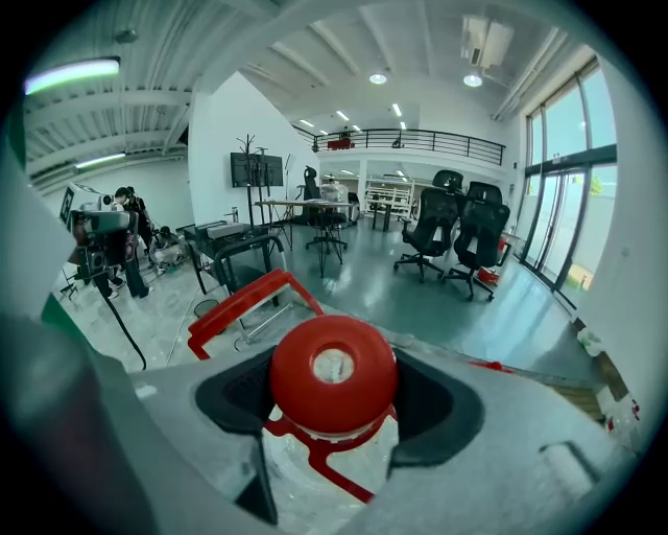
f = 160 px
[request] If I'm looking through this camera, how far away is the spot at <434, 312>, in feet? No need to be exact.
[reply] Roughly 4 feet from the viewpoint.
[request] Depth check: which is nearer the camera, the spot at <388, 264> or the spot at <385, 155>?
[reply] The spot at <388, 264> is in front.
[request] From the spot at <434, 312>, how far is the spot at <360, 234>, in feet? No need to be exact.
[reply] About 8 feet apart.
